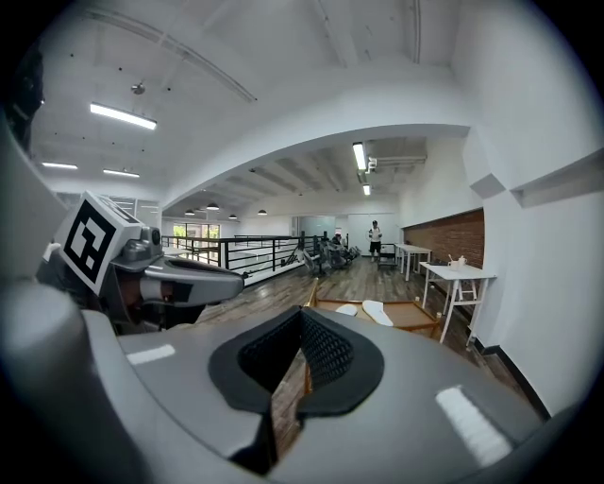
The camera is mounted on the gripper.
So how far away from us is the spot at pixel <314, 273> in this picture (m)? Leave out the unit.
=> 3.6
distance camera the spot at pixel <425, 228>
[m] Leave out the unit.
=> 3.1
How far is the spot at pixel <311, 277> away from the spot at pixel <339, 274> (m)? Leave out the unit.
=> 0.8
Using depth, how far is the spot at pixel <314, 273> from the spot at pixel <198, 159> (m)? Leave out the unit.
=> 4.0
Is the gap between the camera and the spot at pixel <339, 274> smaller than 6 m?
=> yes
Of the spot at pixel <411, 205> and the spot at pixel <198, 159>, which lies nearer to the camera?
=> spot at pixel <198, 159>
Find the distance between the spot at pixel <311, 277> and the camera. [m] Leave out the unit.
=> 3.6
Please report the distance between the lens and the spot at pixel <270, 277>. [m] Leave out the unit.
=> 3.4
